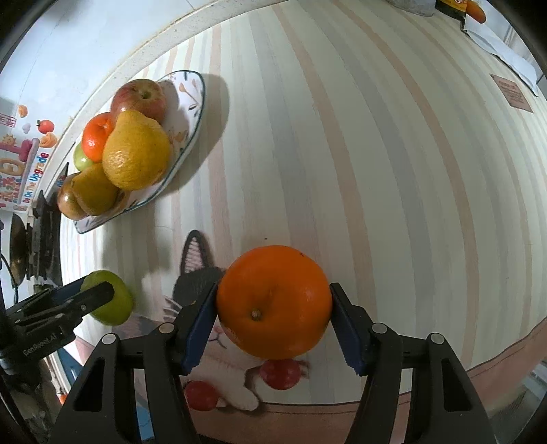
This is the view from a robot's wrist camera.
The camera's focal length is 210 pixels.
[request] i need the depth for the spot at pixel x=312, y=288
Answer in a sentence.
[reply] Its depth is about 0.092 meters.
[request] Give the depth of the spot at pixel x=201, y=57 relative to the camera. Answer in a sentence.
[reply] It's about 0.192 meters away.
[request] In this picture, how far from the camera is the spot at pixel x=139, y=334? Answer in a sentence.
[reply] It's roughly 0.180 meters from the lens.
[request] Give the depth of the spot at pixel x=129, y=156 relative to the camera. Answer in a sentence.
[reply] It's roughly 0.121 meters from the lens.
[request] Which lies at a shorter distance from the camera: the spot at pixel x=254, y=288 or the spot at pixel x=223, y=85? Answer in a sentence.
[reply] The spot at pixel x=254, y=288 is nearer the lens.
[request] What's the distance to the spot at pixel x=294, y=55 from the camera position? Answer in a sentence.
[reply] That's 0.152 meters.
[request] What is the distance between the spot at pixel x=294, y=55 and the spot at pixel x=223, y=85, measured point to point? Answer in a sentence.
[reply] I get 0.078 meters.
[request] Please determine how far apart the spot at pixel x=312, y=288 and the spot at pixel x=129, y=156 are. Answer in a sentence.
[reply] The distance is about 0.150 meters.
